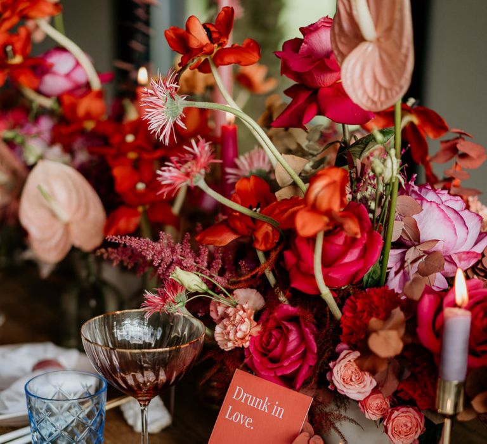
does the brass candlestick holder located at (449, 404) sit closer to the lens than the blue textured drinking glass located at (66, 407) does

yes

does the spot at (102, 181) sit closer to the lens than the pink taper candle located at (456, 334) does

no

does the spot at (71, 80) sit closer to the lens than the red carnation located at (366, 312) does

no

